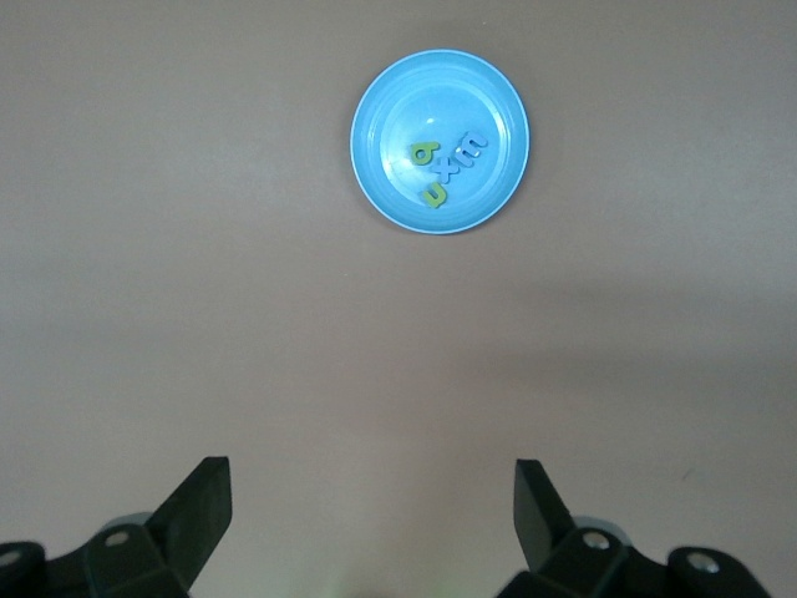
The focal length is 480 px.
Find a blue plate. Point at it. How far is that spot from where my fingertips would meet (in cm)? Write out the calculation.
Where the fingertips would meet: pixel (372, 486), depth ~ 16.4 cm
Blue plate: pixel (441, 136), depth ~ 55.5 cm
Ahead = object depth - fingertip depth = 55.5 - 16.4 = 39.1 cm
Right of the fingertips ~ 5.5 cm
Down from the fingertips ~ -25.6 cm
Straight-line distance = sqrt(ahead**2 + right**2 + down**2) = sqrt(39.1**2 + 5.5**2 + (-25.6)**2) = 47.1 cm
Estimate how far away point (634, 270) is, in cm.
57.1
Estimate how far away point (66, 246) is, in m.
0.615
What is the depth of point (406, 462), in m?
0.633
